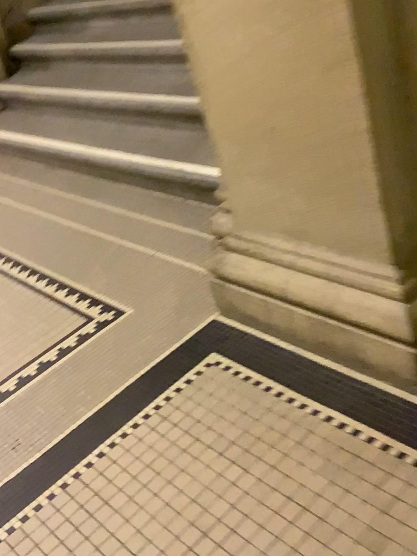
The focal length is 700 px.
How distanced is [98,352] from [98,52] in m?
2.63

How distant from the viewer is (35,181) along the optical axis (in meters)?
3.65

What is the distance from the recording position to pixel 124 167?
10.9ft

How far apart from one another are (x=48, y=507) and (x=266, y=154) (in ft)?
3.35

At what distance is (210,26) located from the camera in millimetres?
1673

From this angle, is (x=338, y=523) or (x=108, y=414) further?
(x=108, y=414)

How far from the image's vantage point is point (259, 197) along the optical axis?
1.89 m

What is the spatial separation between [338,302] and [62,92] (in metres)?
2.86

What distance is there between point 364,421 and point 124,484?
1.93 feet

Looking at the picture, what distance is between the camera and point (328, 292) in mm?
1786

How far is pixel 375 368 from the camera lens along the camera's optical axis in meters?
1.77

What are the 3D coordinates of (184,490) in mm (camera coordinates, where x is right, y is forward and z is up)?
(-57, 1625, -488)

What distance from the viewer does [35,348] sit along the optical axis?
229 cm

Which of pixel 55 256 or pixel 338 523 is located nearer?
pixel 338 523

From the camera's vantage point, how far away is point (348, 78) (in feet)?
4.75

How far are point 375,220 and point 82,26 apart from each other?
3635 mm

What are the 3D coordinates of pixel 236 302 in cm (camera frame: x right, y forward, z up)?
(8, 211, -7)

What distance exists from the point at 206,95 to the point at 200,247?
857mm

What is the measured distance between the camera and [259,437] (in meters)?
1.71

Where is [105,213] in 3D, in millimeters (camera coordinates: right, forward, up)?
(-460, 3067, 285)

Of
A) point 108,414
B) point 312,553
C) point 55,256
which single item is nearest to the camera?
point 312,553

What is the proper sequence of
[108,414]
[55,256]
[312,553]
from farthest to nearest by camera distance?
[55,256] → [108,414] → [312,553]
